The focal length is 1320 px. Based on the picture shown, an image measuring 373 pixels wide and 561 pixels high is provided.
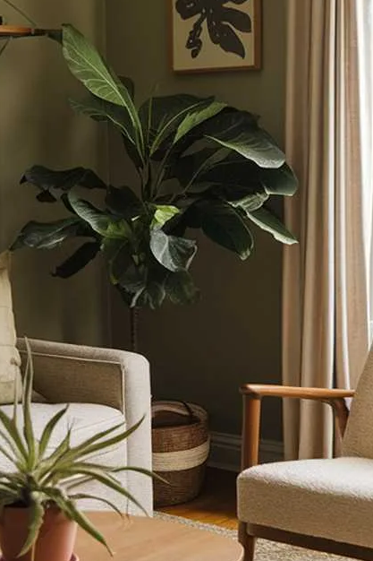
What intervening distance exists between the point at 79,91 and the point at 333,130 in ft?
3.95

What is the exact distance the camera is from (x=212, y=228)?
4363mm

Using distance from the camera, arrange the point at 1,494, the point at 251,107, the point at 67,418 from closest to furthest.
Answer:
the point at 1,494, the point at 67,418, the point at 251,107

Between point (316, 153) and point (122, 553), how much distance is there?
2.02 meters

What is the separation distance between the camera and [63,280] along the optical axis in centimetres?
514

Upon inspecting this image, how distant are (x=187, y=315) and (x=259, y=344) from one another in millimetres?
351

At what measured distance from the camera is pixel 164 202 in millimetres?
4556

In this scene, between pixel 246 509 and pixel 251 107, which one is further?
pixel 251 107

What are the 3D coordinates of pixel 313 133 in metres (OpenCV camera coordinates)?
(0.42, -0.49, 4.46)

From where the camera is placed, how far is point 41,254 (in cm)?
504

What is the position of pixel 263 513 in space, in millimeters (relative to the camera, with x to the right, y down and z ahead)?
(192, 579, 3281)

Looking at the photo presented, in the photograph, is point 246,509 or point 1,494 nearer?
point 1,494

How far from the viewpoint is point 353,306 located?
175 inches

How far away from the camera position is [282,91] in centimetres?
478

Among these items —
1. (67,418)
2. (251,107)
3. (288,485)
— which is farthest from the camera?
(251,107)

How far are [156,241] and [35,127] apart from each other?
1086 millimetres

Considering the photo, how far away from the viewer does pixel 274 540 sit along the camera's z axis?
3.36 m

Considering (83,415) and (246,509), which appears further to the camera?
(83,415)

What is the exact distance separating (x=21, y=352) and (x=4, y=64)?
3.92 ft

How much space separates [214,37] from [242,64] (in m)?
0.17

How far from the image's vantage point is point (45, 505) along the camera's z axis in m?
2.57

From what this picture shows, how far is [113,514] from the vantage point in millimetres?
3173

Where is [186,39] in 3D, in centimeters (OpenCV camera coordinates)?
(0, -90, 500)
